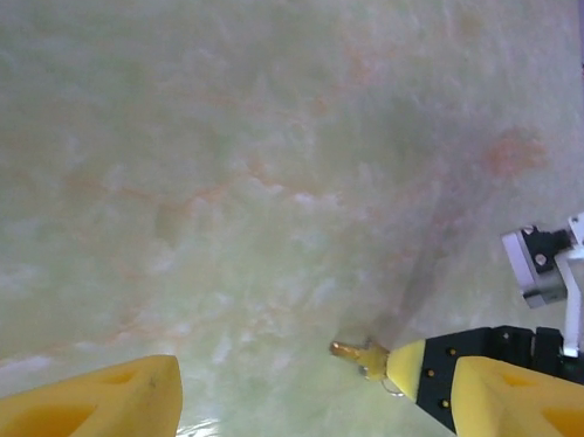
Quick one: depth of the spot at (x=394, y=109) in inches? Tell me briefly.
Roughly 12.8 inches.

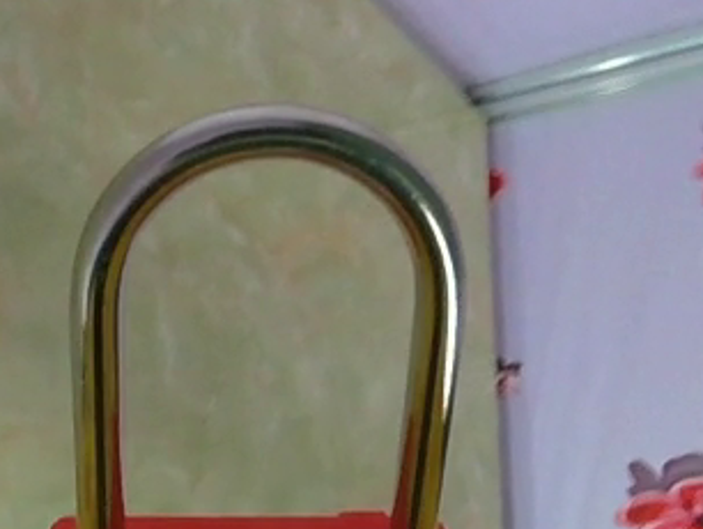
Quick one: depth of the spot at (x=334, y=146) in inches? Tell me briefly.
Roughly 2.8 inches.

